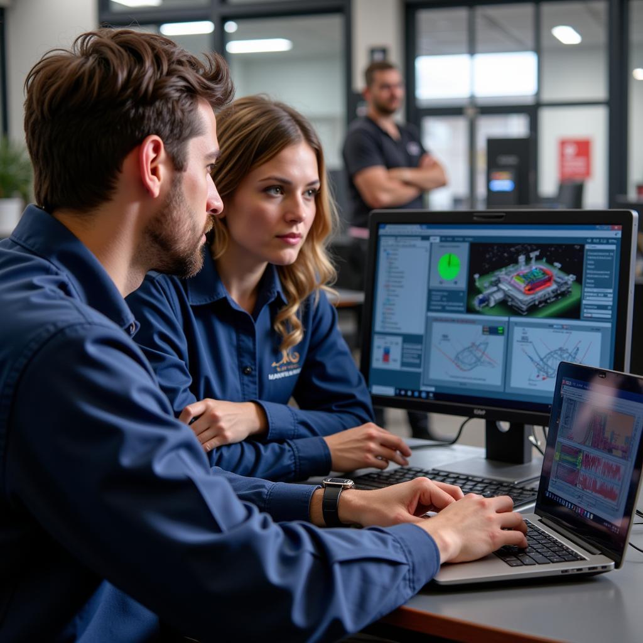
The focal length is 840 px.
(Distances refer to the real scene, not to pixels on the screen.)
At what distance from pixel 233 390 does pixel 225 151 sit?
474 mm

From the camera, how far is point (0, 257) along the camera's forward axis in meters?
0.95

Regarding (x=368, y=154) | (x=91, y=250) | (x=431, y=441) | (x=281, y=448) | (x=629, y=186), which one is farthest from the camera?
(x=629, y=186)

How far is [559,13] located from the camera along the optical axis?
24.0 feet

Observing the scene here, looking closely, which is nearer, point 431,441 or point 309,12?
point 431,441

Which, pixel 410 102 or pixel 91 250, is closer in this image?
pixel 91 250

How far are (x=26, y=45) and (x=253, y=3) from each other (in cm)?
243

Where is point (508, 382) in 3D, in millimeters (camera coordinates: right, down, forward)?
(324, 106, 1456)

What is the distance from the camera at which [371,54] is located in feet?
24.3

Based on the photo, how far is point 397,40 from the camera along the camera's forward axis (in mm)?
7434

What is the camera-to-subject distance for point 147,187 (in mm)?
995

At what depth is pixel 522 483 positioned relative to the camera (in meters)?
1.41

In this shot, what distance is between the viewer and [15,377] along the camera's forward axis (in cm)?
77

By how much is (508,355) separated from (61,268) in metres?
0.81

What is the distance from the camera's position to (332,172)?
6922 millimetres

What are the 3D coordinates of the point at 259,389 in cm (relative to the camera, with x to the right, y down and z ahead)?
(-12, 13, 167)

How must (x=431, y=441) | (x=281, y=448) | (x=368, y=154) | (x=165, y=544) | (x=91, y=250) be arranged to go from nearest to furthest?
(x=165, y=544), (x=91, y=250), (x=281, y=448), (x=431, y=441), (x=368, y=154)

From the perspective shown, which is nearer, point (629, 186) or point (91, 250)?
point (91, 250)

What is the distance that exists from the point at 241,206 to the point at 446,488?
2.52 feet

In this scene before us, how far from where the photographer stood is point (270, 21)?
807 centimetres

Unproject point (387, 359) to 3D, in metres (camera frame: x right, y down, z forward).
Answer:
(0.13, 0.07, 1.60)

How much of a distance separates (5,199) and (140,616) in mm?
6834

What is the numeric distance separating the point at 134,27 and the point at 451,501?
30.3 inches
